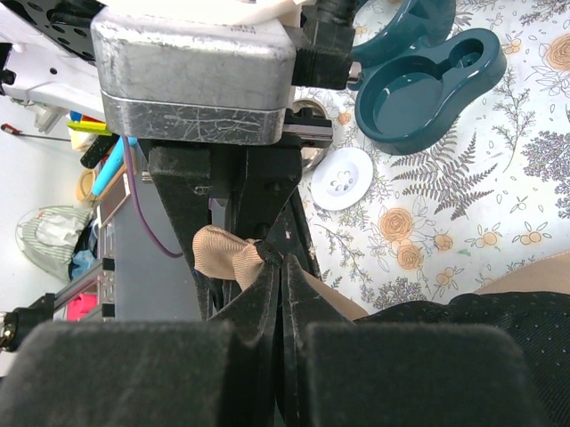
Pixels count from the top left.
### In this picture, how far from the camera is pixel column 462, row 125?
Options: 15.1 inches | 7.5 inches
15.1 inches

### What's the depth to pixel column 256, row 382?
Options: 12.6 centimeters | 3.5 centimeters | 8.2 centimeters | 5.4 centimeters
5.4 centimeters

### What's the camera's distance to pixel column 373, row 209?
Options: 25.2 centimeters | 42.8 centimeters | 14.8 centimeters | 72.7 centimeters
42.8 centimeters

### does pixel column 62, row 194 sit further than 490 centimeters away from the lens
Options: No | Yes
No

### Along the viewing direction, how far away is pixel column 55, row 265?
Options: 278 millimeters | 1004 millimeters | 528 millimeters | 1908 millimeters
1908 millimeters

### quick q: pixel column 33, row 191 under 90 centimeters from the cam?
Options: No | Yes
No

